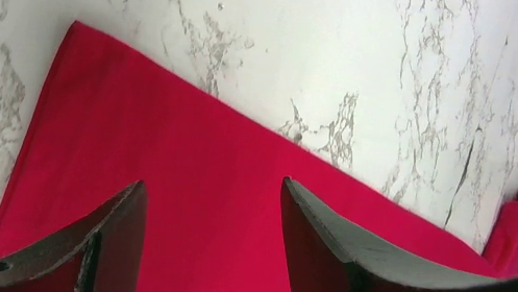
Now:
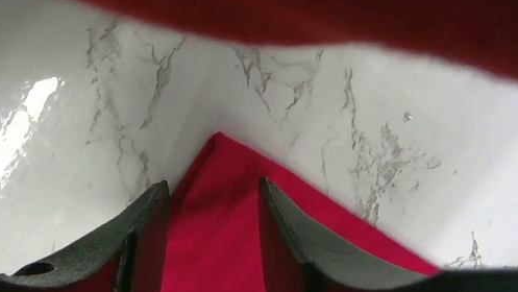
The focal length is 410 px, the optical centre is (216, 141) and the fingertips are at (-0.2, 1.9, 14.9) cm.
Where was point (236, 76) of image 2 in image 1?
out of view
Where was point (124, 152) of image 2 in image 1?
out of view
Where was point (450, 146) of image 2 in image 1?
[257, 29]
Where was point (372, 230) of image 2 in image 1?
[216, 102]
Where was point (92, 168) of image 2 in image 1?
out of view
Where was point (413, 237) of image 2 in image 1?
[249, 106]
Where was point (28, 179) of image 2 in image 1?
out of view
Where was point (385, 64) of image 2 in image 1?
out of view
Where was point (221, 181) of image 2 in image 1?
[82, 65]
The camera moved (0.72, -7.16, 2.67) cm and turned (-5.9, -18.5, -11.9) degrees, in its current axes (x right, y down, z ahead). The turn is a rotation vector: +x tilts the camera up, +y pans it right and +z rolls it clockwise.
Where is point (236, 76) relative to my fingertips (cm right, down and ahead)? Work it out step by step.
Match in image 1: out of view, so can't triangulate
Depth by eye ≈ 14.7 cm
Right of the camera = (x - centre x) · depth / focal length = (236 - 216) · 14.7 / 410 = 0.7 cm
Down from the camera = (y - centre y) · depth / focal length = (76 - 141) · 14.7 / 410 = -2.3 cm
Offset = (right, down, depth) - fingertips = (0.7, -2.3, 14.7) - (-0.2, 1.9, 14.9) = (0.9, -4.2, -0.2) cm
If I closed now, would that point be between the fingertips? no
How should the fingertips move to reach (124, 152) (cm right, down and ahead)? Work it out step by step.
Match in image 1: out of view, so can't triangulate
Depth by eye ≈ 14.7 cm
Right of the camera = (x - centre x) · depth / focal length = (124 - 216) · 14.7 / 410 = -3.3 cm
Down from the camera = (y - centre y) · depth / focal length = (152 - 141) · 14.7 / 410 = 0.4 cm
Offset = (right, down, depth) - fingertips = (-3.3, 0.4, 14.7) - (-0.2, 1.9, 14.9) = (-3.1, -1.5, -0.2) cm
If I closed now, would that point be between the fingertips? maybe
